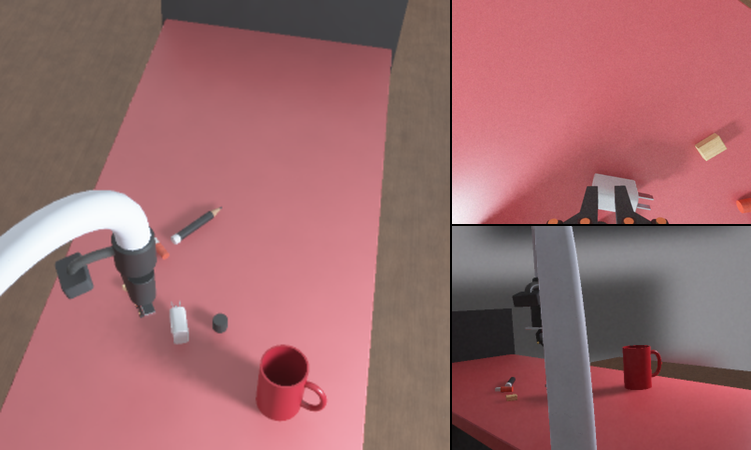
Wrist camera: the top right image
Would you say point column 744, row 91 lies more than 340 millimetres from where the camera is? No
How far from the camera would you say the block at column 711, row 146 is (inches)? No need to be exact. 9 inches from the camera.
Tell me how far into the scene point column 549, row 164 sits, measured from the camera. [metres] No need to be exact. I'd estimate 0.24 metres.
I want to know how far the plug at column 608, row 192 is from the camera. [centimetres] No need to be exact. It's about 21 centimetres away.
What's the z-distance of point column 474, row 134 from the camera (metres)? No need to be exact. About 0.23 metres.
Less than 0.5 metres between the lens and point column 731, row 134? Yes
